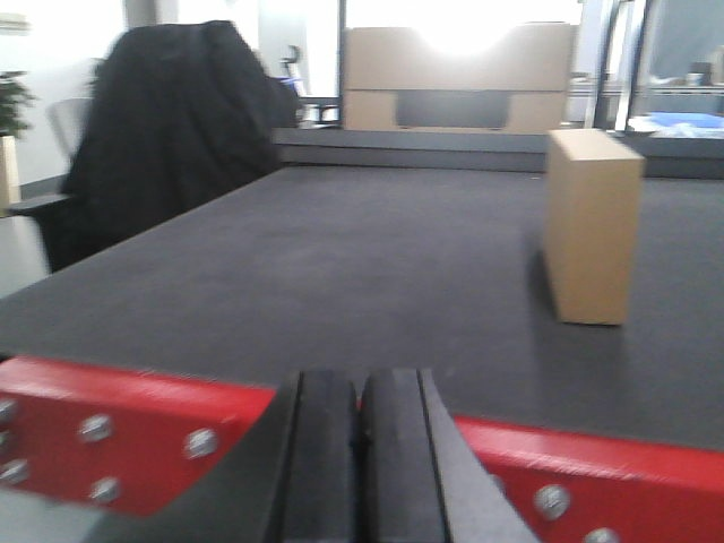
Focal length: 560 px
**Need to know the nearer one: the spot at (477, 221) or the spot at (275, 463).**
the spot at (275, 463)

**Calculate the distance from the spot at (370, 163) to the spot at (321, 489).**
about 116.1 cm

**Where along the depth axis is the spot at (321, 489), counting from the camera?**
about 7.9 cm

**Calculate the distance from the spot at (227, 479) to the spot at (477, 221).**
about 76.6 cm

